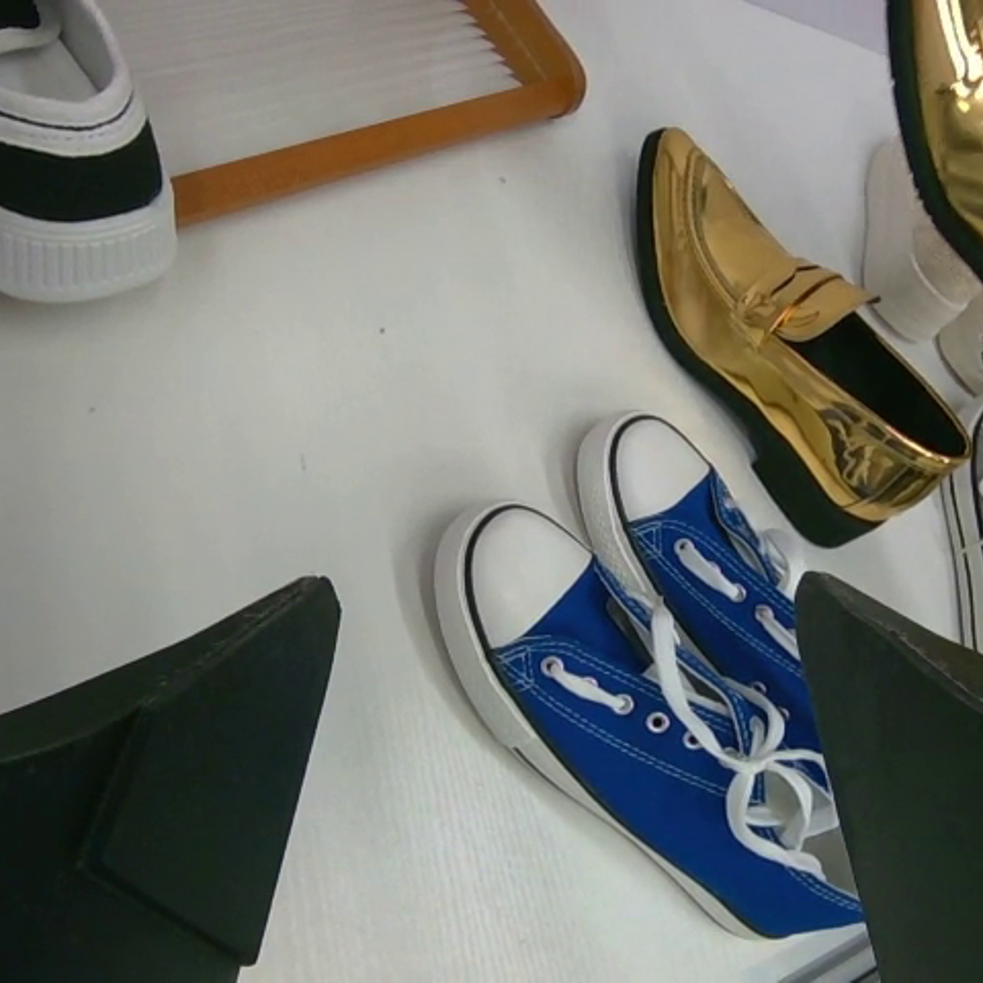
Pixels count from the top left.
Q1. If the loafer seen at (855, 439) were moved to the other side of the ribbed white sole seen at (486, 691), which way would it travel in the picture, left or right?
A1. Left

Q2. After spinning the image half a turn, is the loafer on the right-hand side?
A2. No

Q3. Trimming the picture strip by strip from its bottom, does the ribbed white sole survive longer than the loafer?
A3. No

